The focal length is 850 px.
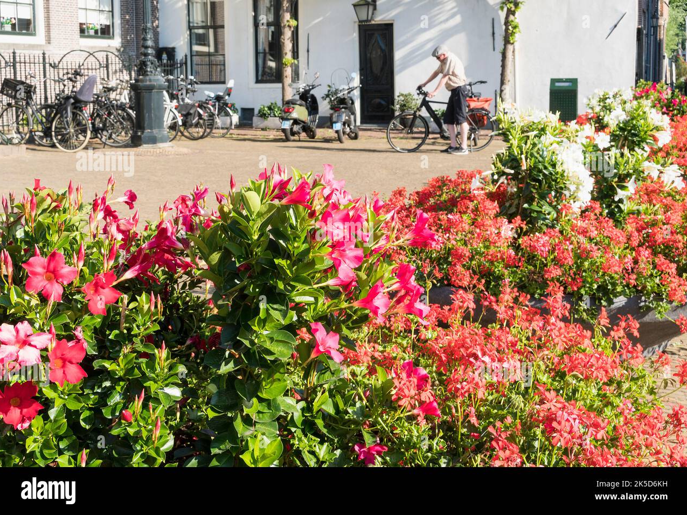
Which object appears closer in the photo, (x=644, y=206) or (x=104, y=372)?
(x=104, y=372)

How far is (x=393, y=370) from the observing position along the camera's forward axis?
2449 mm

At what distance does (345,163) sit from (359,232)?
11.2 meters

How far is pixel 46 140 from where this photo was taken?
49.4ft

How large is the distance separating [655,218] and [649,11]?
22.8 metres

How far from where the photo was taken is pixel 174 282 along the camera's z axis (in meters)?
2.31

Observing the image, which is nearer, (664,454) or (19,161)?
(664,454)

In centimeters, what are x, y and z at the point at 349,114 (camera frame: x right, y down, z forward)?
(12, -279, 1661)

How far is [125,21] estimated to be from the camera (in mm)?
22052

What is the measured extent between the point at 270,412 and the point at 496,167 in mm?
2975

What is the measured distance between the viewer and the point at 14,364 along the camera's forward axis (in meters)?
1.89

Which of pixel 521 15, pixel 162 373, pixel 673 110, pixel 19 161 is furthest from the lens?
pixel 521 15

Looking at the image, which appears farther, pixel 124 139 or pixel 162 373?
pixel 124 139

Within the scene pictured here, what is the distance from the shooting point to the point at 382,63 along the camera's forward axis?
2086 cm

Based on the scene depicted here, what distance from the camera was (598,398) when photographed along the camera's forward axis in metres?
2.50

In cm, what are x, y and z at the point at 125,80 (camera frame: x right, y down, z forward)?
(-474, -384, 1847)

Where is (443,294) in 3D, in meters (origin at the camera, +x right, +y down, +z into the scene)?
(0.47, 0.18, 3.98)

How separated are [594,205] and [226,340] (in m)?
3.06

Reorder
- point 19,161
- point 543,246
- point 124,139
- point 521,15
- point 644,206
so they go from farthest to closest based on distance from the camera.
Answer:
point 521,15 → point 124,139 → point 19,161 → point 644,206 → point 543,246

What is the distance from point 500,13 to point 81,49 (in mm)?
9974

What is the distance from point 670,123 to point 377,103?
13.0 metres

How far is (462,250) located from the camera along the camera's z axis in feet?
12.9

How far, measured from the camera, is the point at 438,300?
398 centimetres
